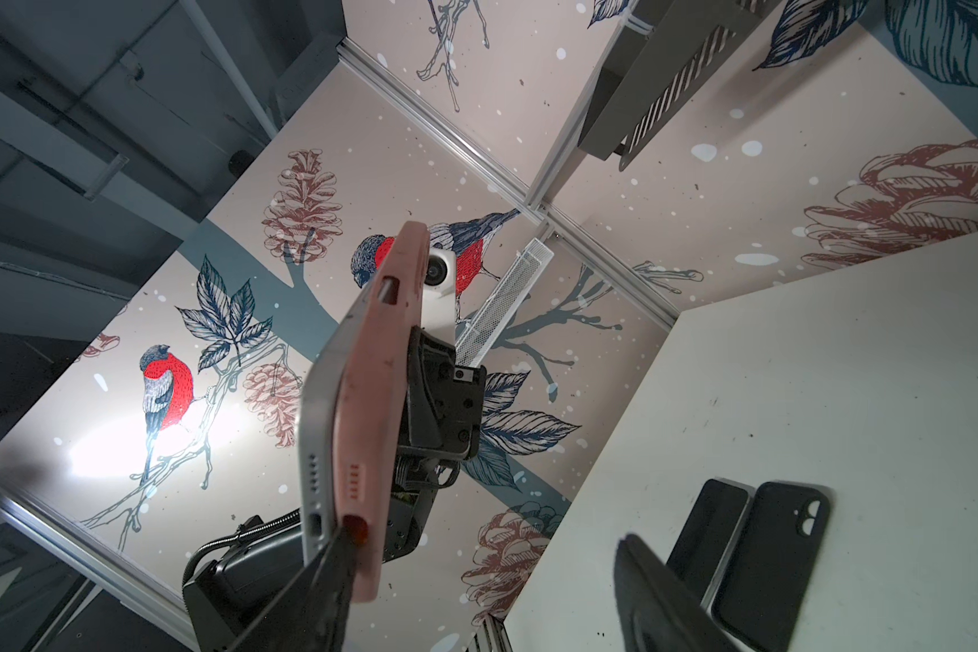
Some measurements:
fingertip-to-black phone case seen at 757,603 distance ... 0.420 m.
